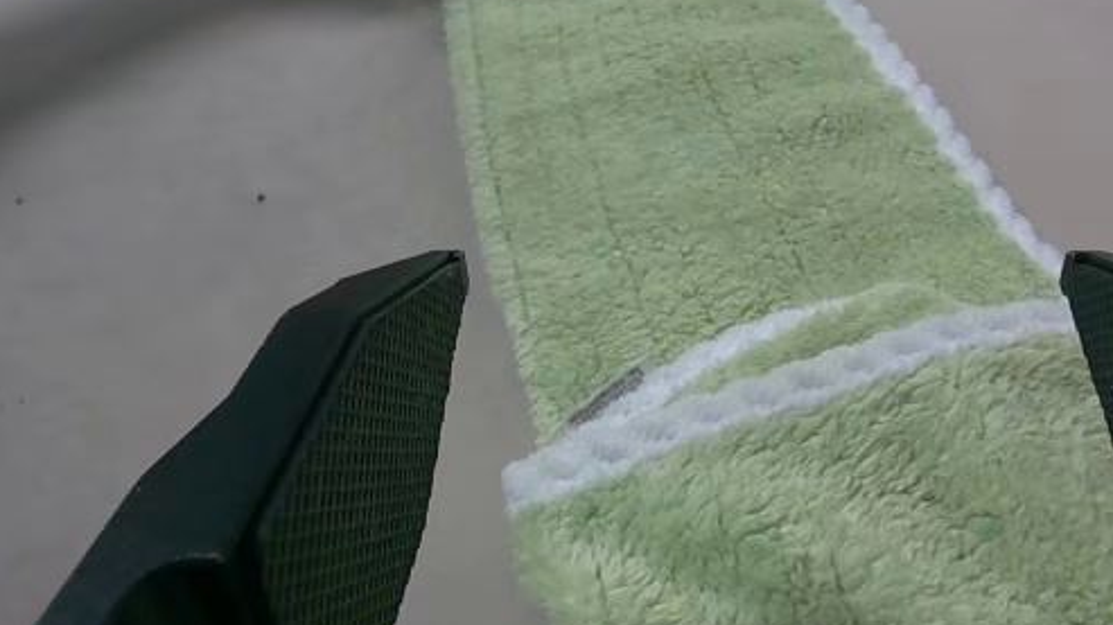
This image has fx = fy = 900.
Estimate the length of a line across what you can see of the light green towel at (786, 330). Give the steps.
True span: about 11.4 cm
Edge pixels: (538, 427), (1034, 235)
Apparent span = sqrt((1034 - 538)^2 + (427 - 235)^2) = 532 px
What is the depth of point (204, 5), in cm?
28.9
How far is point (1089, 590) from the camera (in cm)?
13.0
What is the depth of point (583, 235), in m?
0.207
